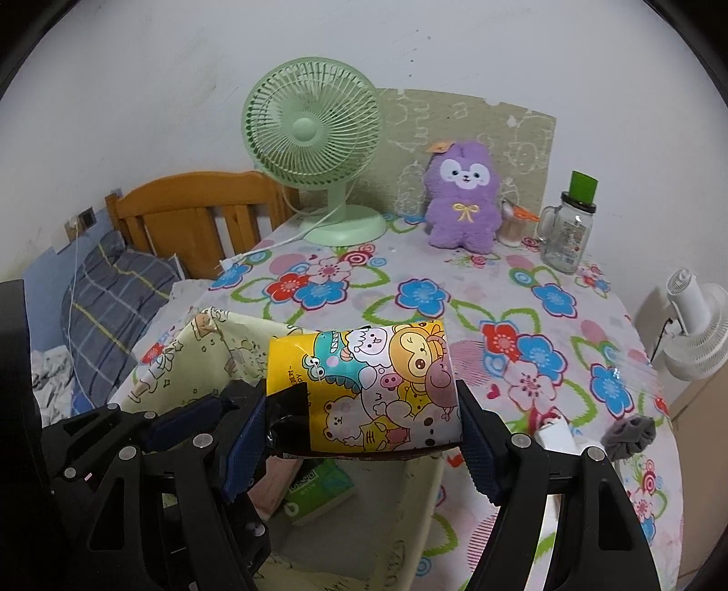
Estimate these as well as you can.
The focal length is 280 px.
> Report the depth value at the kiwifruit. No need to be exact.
I'd need a view that shows the kiwifruit, and this one doesn't.
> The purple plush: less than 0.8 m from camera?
yes
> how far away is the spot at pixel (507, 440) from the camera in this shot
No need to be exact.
0.07 m
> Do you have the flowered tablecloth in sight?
yes
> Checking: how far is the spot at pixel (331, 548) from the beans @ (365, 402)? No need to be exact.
I don't see any beans in this image.
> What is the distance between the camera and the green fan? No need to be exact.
0.32 m
